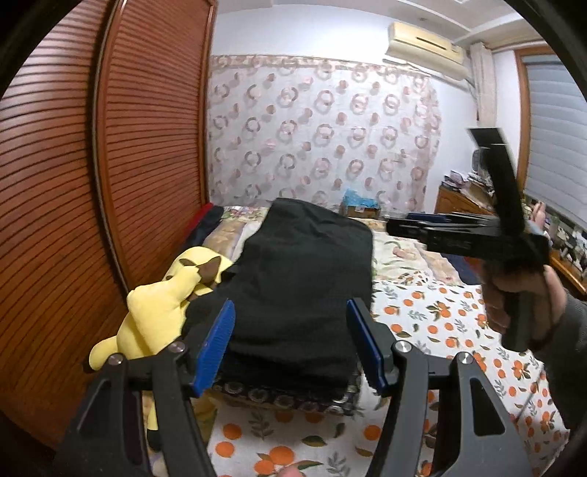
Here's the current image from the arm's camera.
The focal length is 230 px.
Question: Depth estimate for the blue-topped box seen at x=358, y=204, please.
Answer: 195.6 centimetres

Question: Depth estimate for the yellow plush toy seen at x=161, y=312, please.
Answer: 36.0 centimetres

Question: Depth estimate for the black garment seen at x=305, y=264, please.
Answer: 24.2 centimetres

Question: Depth estimate for the orange-print sheet seen at x=440, y=323, please.
Answer: 31.4 centimetres

Question: Depth estimate for the point at x=216, y=167, please.
Answer: 198.4 centimetres

Question: Depth estimate for the point at x=333, y=400, please.
Answer: 16.5 centimetres

Question: what depth is the point at x=194, y=217 at
Answer: 108.0 centimetres

Question: What's the z-distance of the point at x=469, y=157 from the camera?
Answer: 174.0 centimetres

